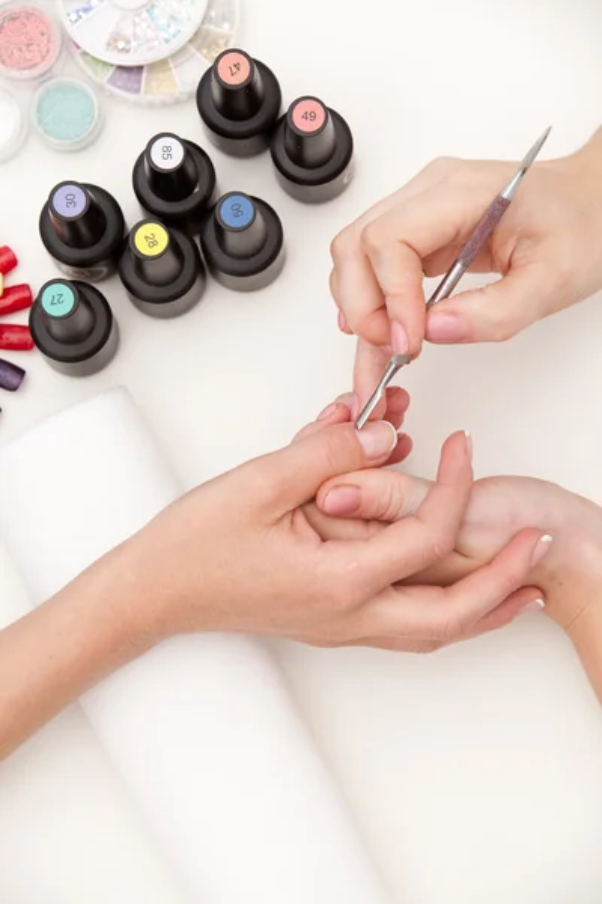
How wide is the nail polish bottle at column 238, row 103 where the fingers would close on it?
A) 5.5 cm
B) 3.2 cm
B

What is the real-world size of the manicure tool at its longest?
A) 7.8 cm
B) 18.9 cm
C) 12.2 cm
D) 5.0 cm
C

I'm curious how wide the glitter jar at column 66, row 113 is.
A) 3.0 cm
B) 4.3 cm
A

